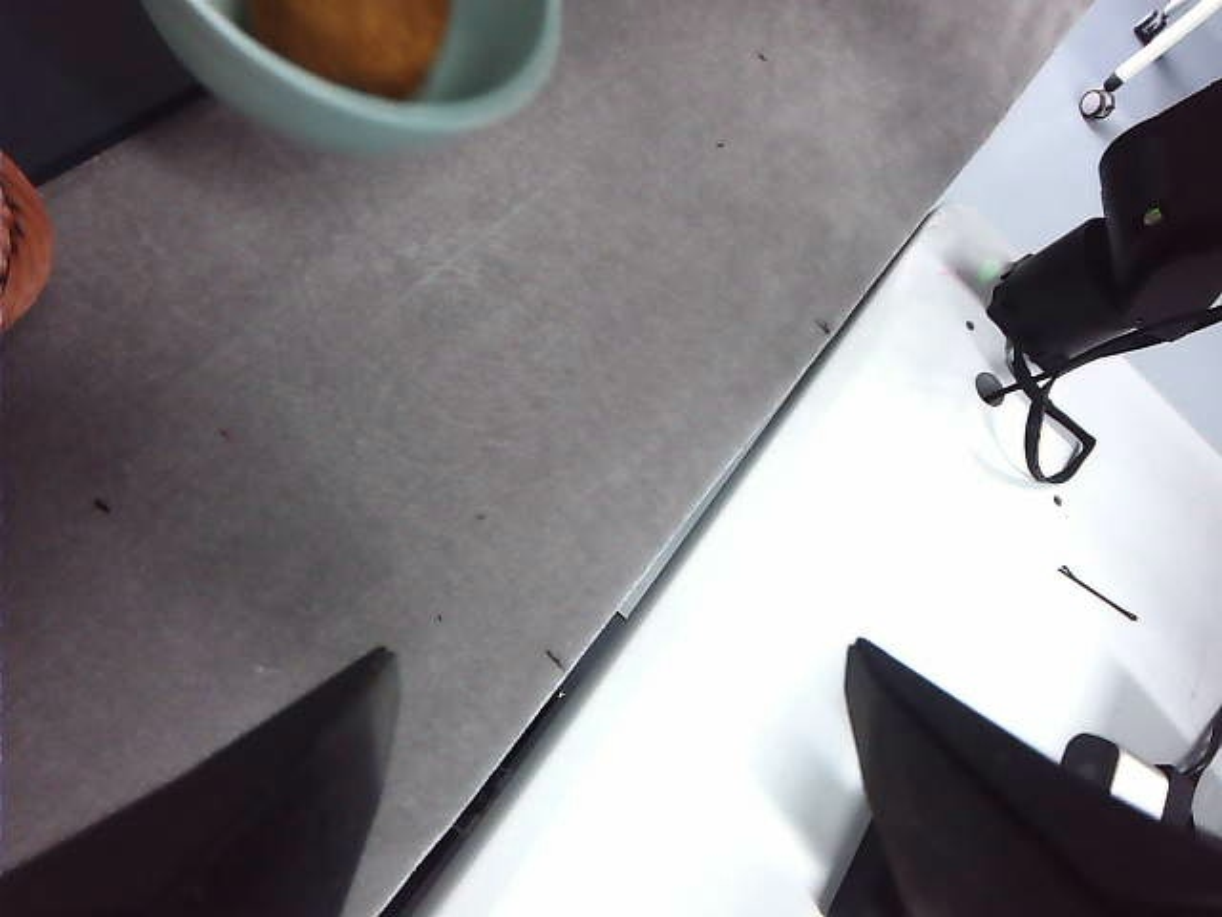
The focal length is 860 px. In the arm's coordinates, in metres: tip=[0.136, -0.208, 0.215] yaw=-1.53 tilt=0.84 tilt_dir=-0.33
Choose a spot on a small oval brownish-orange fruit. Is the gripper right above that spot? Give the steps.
Small oval brownish-orange fruit: at (375, 46)
Going straight down, the gripper lands at: (406, 767)
Offset right in the image ≈ -0.045 m
Offset up in the image ≈ 0.224 m
Image right, in the arm's axes = (cos(yaw), sin(yaw)) = (cos(-1.53), sin(-1.53)) = (0.041, -0.999)
Image up, in the arm's axes = (-sin(yaw), cos(yaw)) = (0.999, 0.041)
Move = offset right * image right + offset up * image up = -0.045 * (0.041, -0.999) + 0.224 * (0.999, 0.041) = (0.222, 0.054) m
Target = tip + move = (0.136, -0.208) + (0.222, 0.054) = (0.358, -0.154) m
Length of the move = sqrt(0.222^2 + 0.054^2) = 0.228 m
Lined up (within 0.02 m)? 0.228 >= 0.02, so no
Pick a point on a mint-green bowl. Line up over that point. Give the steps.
Mint-green bowl: at (249, 67)
Going straight down, the gripper lands at: (406, 767)
Offset right in the image ≈ -0.077 m
Offset up in the image ≈ 0.177 m
Image right, in the arm's axes = (cos(yaw), sin(yaw)) = (cos(-1.53), sin(-1.53)) = (0.041, -0.999)
Image up, in the arm's axes = (-sin(yaw), cos(yaw)) = (0.999, 0.041)
Move = offset right * image right + offset up * image up = -0.077 * (0.041, -0.999) + 0.177 * (0.999, 0.041) = (0.174, 0.084) m
Target = tip + move = (0.136, -0.208) + (0.174, 0.084) = (0.310, -0.124) m
Length of the move = sqrt(0.174^2 + 0.084^2) = 0.193 m
Already lined up (within 0.02 m)? 0.193 >= 0.02, so no
